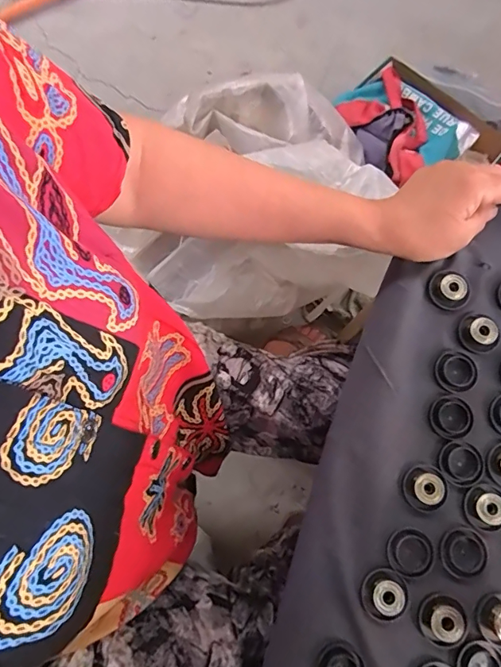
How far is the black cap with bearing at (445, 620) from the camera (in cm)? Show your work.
Endpoints: (442, 595), (442, 646)
Physical size ≈ 3.5 cm
Size in the image = 646 - 595 = 51 px
Focal length ≈ 460 px
Depth = focal length × physical size / size in the image = 460 × 3.5 / 51 = 31.6 cm
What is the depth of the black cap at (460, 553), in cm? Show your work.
Endpoints: (460, 528), (460, 578)
Physical size ≈ 3.6 cm
Size in the image = 578 - 528 = 50 px
Depth = focal length × physical size / size in the image = 460 × 3.6 / 50 = 33.1 cm
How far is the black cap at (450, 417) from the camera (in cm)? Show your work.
Endpoints: (428, 417), (473, 417)
Physical size ≈ 3.5 cm
Size in the image = 473 - 428 = 45 px
Depth = focal length × physical size / size in the image = 460 × 3.5 / 45 = 35.8 cm
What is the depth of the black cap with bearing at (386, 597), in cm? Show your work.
Endpoints: (384, 568), (384, 621)
Physical size ≈ 3.7 cm
Size in the image = 621 - 568 = 53 px
Depth = focal length × physical size / size in the image = 460 × 3.7 / 53 = 32.1 cm
